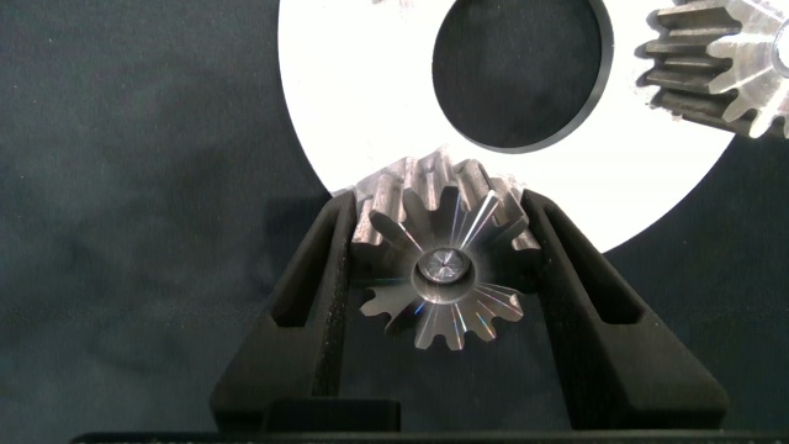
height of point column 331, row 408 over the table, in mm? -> 85mm.
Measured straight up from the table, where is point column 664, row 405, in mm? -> 82mm.
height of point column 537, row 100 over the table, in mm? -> 0mm.
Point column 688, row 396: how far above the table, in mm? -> 80mm.
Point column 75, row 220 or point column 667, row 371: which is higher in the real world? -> Point column 667, row 371.
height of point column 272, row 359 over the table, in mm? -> 74mm.
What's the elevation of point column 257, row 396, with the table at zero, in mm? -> 81mm.
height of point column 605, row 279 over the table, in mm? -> 52mm.
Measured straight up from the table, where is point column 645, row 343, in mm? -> 70mm.
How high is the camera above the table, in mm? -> 128mm.
